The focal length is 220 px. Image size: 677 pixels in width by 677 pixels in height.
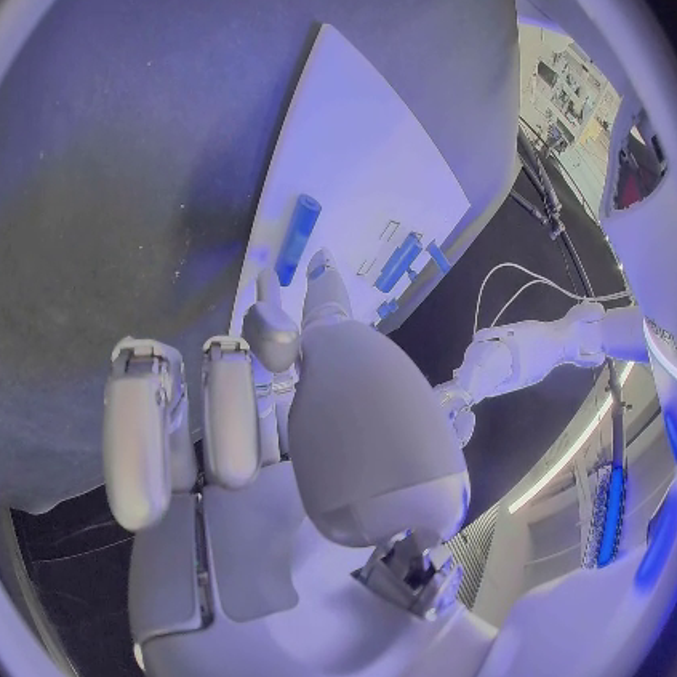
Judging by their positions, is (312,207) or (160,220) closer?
(160,220)

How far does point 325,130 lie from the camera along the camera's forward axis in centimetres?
9.1

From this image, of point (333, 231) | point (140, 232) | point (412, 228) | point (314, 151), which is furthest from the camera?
point (412, 228)

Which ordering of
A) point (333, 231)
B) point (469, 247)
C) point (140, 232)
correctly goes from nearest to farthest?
point (140, 232) → point (333, 231) → point (469, 247)

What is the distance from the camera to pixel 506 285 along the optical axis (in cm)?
63.9

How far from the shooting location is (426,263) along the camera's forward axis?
0.41m

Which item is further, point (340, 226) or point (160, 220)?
point (340, 226)

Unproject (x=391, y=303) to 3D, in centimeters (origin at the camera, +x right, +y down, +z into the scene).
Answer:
(9.9, -5.2, 39.6)

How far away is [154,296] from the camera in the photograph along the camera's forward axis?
0.09m

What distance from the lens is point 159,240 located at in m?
0.07

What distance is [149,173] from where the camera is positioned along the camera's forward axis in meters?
0.05

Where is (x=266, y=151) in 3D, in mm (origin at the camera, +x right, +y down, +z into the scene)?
(-33, -72, 84)

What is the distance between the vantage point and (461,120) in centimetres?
14.9

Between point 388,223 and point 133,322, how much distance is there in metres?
0.20

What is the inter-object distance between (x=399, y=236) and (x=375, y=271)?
0.143 ft

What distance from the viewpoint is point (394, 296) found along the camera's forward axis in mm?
406

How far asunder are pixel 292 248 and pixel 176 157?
0.241 feet

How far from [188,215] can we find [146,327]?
68 millimetres

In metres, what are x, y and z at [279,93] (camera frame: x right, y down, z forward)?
(-0.023, -0.083, 0.066)

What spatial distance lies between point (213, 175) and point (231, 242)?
3.8 centimetres

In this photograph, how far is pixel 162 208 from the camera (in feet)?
0.22

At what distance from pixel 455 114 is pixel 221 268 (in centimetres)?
21.9

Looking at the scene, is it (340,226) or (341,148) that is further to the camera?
(340,226)
